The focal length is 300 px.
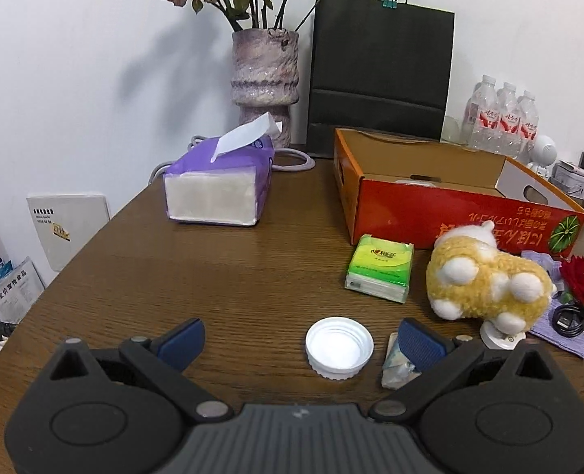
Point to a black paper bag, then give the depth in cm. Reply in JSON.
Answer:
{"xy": [381, 70], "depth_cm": 47.0}

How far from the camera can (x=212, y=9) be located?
1.701 ft

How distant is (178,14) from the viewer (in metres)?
0.52

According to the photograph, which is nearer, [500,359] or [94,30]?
[500,359]

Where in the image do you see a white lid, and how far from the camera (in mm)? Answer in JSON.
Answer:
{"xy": [340, 347], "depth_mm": 170}

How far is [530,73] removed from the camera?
49.1 centimetres

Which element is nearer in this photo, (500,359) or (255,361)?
(500,359)

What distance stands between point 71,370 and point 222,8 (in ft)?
1.83

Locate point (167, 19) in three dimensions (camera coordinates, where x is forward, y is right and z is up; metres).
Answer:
(0.528, -0.291, 0.505)

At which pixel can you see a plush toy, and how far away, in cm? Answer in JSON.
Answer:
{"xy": [487, 282], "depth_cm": 17.4}

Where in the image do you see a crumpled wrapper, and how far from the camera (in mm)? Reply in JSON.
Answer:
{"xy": [396, 369], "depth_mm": 159}

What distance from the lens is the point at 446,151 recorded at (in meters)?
0.45

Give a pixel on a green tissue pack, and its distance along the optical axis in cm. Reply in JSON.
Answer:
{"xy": [379, 272], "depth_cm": 22.8}

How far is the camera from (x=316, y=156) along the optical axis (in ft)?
1.78

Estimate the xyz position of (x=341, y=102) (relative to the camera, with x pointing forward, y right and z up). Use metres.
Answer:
(0.503, 0.086, 0.241)

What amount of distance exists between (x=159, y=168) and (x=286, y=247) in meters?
0.32

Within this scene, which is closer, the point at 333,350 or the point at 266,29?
the point at 333,350

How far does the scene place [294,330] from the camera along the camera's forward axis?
0.20 m

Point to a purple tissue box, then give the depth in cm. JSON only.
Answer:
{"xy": [221, 188], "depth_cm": 29.6}

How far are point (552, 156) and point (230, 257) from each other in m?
0.77

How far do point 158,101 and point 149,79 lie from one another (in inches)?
2.46

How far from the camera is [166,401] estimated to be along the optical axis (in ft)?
0.19

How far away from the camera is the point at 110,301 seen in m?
0.21
